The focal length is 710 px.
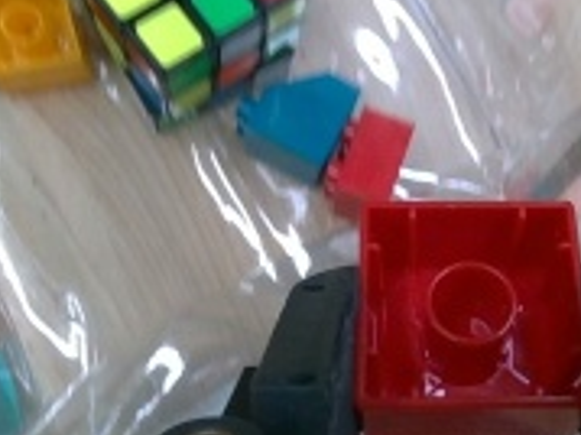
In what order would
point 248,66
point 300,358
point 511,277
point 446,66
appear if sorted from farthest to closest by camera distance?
point 446,66 > point 248,66 > point 511,277 > point 300,358

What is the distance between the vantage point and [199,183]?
0.268 metres

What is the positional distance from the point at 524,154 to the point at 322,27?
0.094 m

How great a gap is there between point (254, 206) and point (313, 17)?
0.077 meters

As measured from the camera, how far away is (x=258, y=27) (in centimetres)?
22.5

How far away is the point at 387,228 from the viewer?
11.0 centimetres

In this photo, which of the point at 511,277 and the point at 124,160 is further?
the point at 124,160

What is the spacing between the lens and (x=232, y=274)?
263mm

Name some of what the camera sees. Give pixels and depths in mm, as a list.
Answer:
- red brick (469, 319): 105 mm

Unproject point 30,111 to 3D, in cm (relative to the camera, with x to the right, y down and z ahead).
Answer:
(-8.8, -3.6, 26.8)

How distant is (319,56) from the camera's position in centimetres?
27.9

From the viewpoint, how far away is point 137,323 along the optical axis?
25.8 centimetres

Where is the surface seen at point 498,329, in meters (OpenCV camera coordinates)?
(0.031, 0.017, 0.100)

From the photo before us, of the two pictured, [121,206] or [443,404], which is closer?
[443,404]

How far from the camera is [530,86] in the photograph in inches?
11.19

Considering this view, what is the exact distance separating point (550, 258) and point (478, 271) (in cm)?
1.5

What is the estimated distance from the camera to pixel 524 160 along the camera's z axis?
0.278 metres

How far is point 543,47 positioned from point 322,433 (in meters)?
0.257
